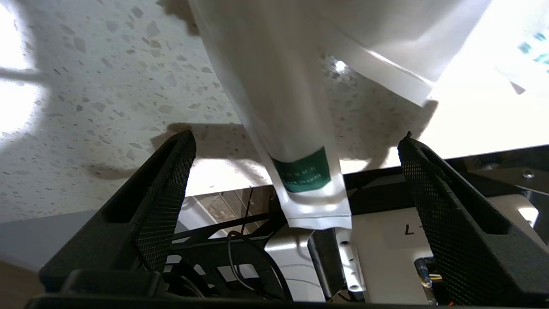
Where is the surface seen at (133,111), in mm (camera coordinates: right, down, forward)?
(-59, -19, 117)

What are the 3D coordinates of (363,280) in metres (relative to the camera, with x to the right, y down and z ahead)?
(0.083, 0.116, 0.265)

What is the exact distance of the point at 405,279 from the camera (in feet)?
0.810

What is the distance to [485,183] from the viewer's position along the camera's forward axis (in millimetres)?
298

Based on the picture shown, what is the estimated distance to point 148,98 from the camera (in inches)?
4.40

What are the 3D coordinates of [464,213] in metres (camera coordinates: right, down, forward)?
(0.054, 0.016, 0.080)

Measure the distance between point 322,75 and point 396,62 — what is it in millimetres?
28

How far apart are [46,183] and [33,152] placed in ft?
0.100

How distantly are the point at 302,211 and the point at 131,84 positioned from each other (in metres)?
0.109

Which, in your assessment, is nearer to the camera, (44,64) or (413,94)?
(413,94)

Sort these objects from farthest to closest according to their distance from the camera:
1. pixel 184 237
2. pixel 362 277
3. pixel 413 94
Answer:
1. pixel 184 237
2. pixel 362 277
3. pixel 413 94

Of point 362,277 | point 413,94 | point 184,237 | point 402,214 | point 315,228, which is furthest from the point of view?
point 184,237

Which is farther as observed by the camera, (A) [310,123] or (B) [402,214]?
(B) [402,214]

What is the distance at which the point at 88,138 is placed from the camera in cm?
13.0

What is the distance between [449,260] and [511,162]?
0.987ft

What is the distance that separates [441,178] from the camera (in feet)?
0.312

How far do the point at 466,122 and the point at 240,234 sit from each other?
0.898 ft

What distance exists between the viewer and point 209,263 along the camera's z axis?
14.66 inches

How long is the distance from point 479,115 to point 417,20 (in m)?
0.067

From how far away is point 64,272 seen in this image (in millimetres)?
61

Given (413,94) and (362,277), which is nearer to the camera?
(413,94)

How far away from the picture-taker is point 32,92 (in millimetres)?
110

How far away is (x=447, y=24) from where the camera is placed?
7.1 cm
